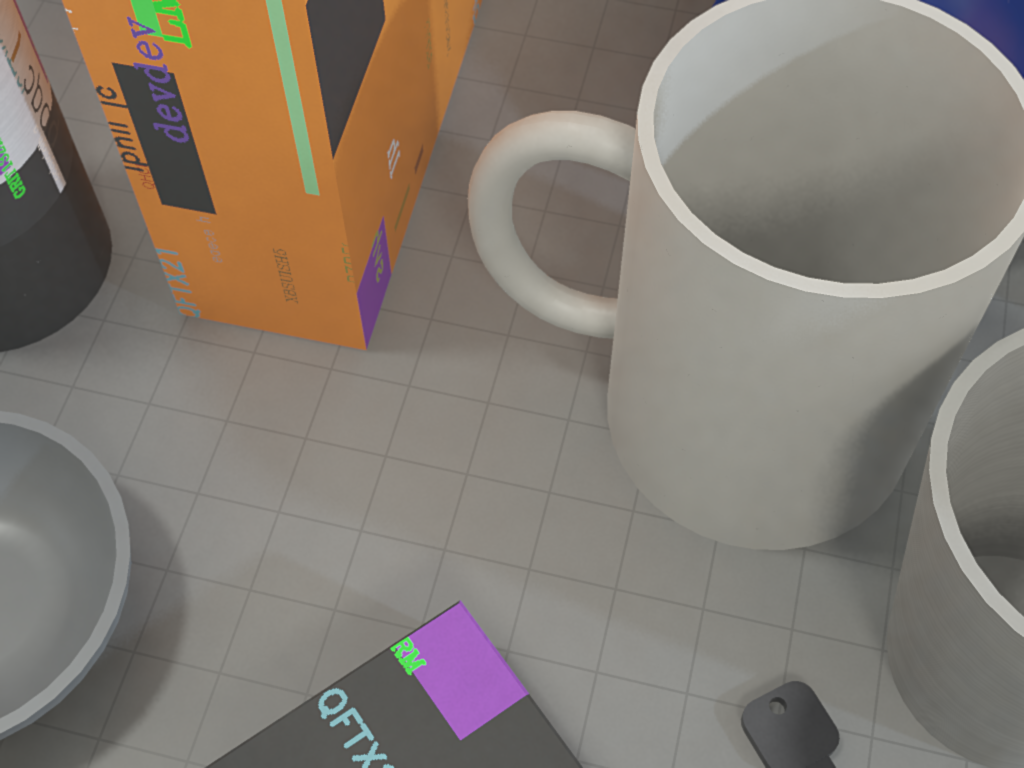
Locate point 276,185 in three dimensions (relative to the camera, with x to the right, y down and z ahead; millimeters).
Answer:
(-52, -44, 315)

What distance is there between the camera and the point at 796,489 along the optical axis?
0.31 meters

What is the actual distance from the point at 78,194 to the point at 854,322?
7.98 inches

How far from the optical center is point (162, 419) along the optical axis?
1.179ft

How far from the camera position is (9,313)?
35.8 centimetres

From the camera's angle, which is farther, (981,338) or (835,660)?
(981,338)

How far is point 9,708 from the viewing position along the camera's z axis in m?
0.31

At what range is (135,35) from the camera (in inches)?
11.11

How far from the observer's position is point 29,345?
37.1 cm

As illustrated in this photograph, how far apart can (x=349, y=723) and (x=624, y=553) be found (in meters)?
0.08

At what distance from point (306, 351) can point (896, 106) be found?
0.524 feet

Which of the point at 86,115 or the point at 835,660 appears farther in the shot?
the point at 86,115

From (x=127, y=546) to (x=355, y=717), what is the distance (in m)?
0.07

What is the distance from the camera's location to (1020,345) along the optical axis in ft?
0.88

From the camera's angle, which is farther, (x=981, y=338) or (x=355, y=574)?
(x=981, y=338)

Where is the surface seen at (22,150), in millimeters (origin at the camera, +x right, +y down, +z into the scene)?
(-112, -54, 325)

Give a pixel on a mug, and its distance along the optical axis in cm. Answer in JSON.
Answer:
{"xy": [806, 189], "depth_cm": 33.7}

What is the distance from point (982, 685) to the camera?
0.27 metres
